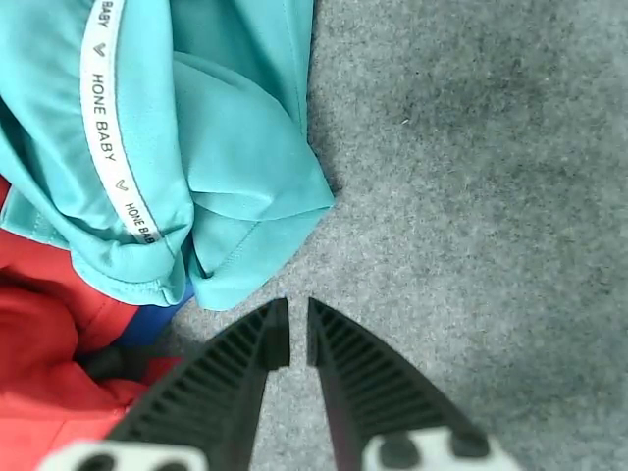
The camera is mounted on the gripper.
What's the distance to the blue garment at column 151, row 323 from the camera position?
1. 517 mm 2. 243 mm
2

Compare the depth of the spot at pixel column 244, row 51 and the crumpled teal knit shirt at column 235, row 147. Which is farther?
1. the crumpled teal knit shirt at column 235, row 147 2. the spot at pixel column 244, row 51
2

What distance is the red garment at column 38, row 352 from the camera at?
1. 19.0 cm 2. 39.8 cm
1

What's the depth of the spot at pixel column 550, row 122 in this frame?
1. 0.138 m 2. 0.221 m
2

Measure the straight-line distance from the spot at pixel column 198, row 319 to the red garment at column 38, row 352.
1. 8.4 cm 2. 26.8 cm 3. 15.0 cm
1

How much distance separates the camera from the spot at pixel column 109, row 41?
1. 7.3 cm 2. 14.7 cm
2

